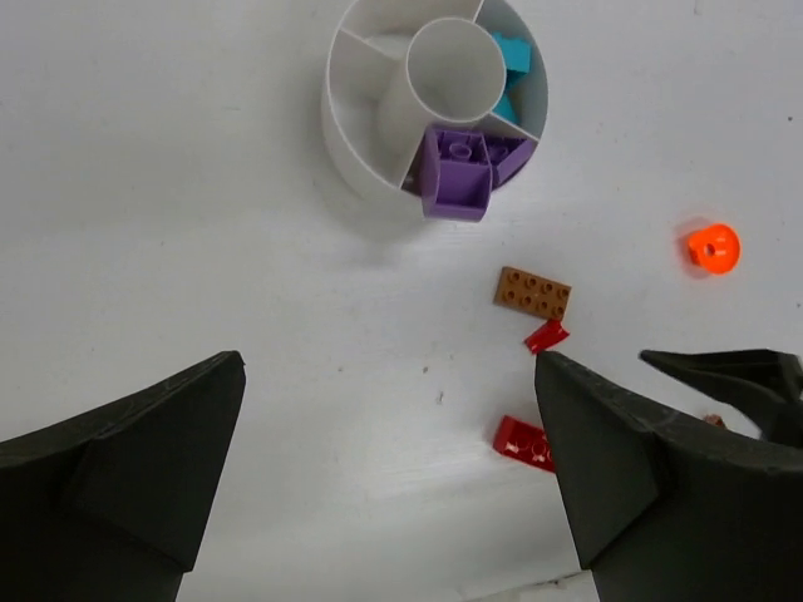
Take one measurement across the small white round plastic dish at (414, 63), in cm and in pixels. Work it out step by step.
Real span ≈ 14.9 cm
Opposite edges: (321, 102), (546, 102)
Span in the image = 546 - 321 = 225 px
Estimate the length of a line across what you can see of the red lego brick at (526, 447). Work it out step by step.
Real span ≈ 3.1 cm
Opposite edges: (521, 461), (535, 427)
Span in the image = √((535 - 521)² + (461 - 427)²) = 37 px
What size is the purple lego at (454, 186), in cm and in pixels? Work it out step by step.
Real span ≈ 5.4 cm
Opposite edges: (451, 218), (460, 130)
Span in the image = √((460 - 451)² + (218 - 130)²) = 88 px
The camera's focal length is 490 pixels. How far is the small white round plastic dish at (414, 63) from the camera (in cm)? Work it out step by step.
Distance = focal length · real span / span in the image = 490 · 14.9 / 225 = 32.4 cm
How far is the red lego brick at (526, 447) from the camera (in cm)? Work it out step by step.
Distance = focal length · real span / span in the image = 490 · 3.1 / 37 = 41.1 cm
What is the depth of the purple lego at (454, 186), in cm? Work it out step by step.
Distance = focal length · real span / span in the image = 490 · 5.4 / 88 = 30.1 cm
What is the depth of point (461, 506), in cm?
42.0
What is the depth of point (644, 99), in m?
0.451
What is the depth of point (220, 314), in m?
0.371
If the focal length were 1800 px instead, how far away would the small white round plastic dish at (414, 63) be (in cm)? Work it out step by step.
Distance = focal length · real span / span in the image = 1800 · 14.9 / 225 = 119.2 cm
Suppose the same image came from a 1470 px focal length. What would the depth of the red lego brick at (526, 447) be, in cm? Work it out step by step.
Distance = focal length · real span / span in the image = 1470 · 3.1 / 37 = 123.2 cm
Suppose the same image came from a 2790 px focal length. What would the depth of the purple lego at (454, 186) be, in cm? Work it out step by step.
Distance = focal length · real span / span in the image = 2790 · 5.4 / 88 = 171.2 cm
